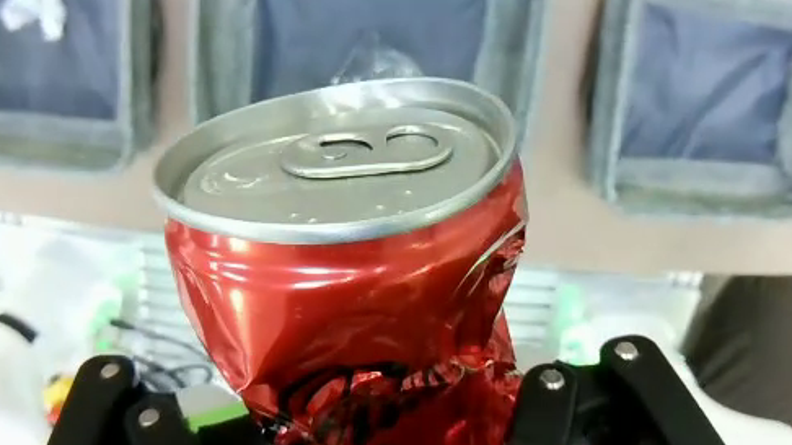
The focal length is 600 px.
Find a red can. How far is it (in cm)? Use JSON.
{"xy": [346, 227], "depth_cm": 10.0}
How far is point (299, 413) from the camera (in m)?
0.107
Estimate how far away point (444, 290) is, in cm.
10.5
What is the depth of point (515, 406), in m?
0.101
